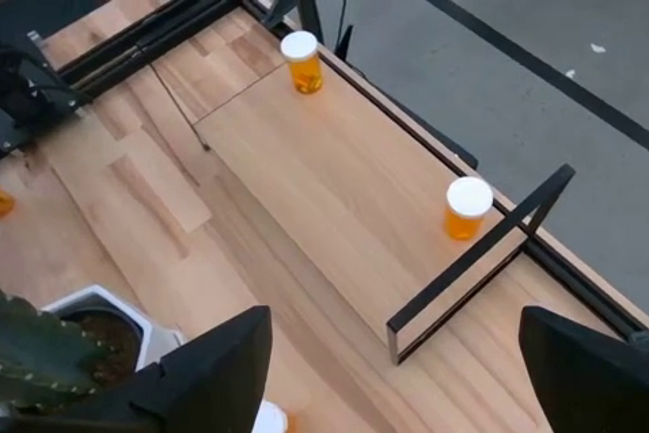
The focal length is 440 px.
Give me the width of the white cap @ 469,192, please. roughly 45 millimeters
